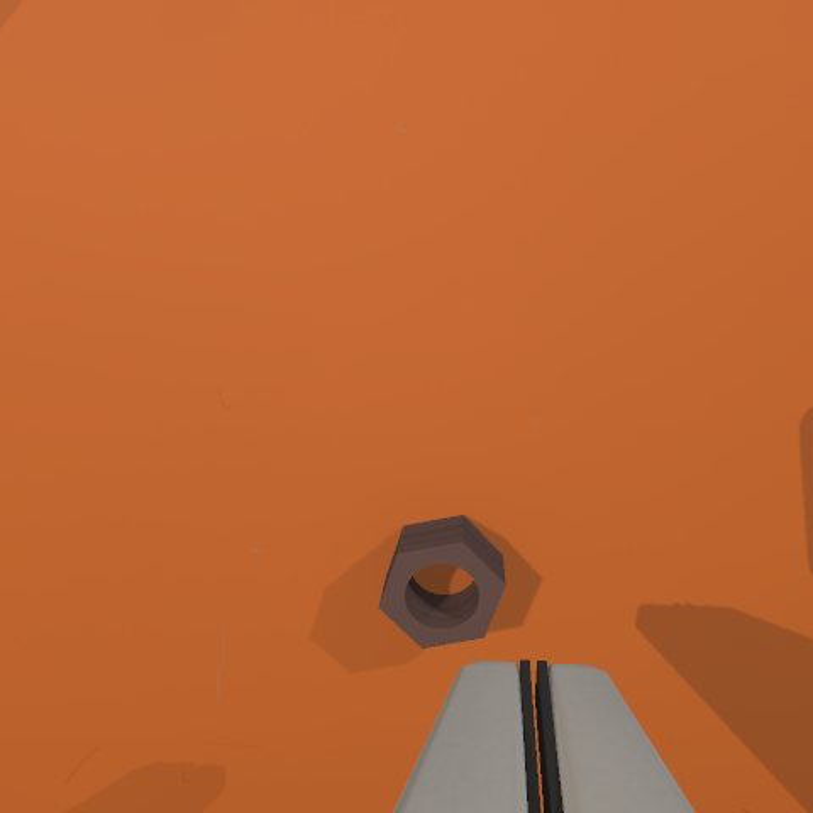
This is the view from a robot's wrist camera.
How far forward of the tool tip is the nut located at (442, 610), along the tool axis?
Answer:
3.7 cm
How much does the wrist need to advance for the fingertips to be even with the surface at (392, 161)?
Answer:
4.1 cm
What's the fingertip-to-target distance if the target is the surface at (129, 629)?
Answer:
8.7 cm
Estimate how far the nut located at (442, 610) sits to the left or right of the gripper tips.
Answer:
1.4 cm left
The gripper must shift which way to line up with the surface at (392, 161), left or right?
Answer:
left
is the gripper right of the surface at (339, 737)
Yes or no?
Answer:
yes
